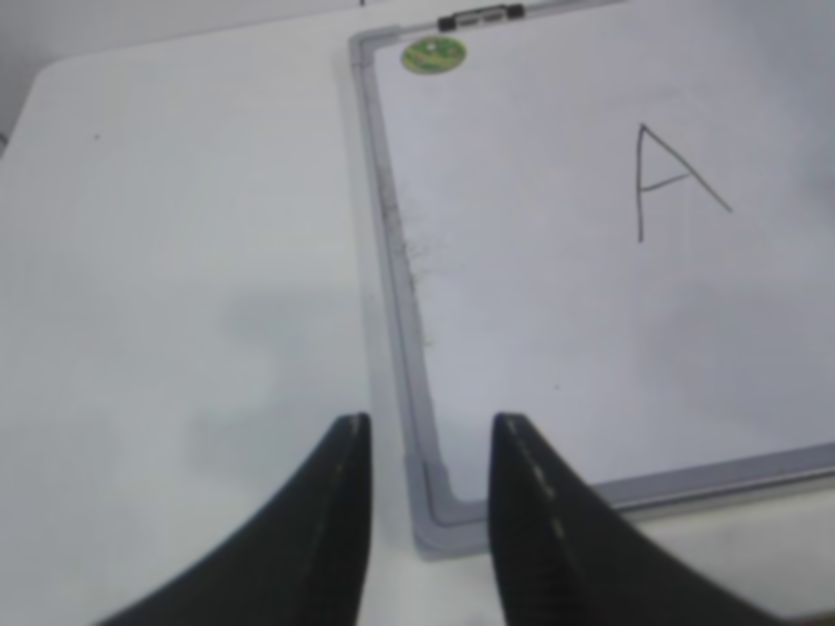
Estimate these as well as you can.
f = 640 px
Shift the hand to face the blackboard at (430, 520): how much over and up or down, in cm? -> Right by 0.3 cm, then down by 13.5 cm.
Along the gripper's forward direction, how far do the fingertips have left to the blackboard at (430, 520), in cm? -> 14.1 cm.
